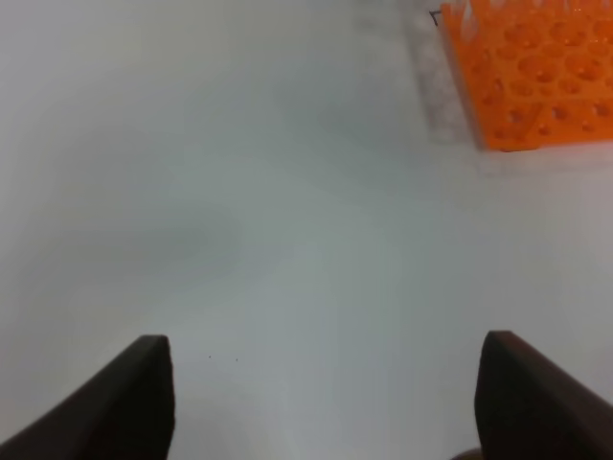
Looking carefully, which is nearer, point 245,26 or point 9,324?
point 9,324

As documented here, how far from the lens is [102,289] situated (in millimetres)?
374

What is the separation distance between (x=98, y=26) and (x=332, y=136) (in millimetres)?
231

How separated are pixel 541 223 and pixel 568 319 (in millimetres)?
74

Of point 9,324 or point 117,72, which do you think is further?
point 117,72

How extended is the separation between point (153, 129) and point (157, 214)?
0.249ft

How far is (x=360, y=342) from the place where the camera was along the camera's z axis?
0.36 m

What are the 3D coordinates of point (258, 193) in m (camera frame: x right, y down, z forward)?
(-0.039, -0.029, 0.422)

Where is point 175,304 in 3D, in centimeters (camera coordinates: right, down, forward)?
(-8.7, 4.5, 37.0)

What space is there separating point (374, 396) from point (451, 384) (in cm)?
4.7

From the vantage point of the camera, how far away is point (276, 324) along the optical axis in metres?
0.37

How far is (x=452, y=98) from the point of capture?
0.48m

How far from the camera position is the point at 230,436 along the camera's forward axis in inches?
13.14

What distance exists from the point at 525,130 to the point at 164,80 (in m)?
0.28

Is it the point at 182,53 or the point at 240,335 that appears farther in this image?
the point at 182,53

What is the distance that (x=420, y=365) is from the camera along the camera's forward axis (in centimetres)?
35.6

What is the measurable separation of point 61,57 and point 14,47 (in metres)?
0.04

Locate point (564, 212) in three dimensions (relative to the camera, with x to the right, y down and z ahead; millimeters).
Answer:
(183, -15, 424)

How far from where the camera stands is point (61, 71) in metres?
0.47

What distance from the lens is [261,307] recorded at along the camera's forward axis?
0.37m

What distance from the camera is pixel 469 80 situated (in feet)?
1.58
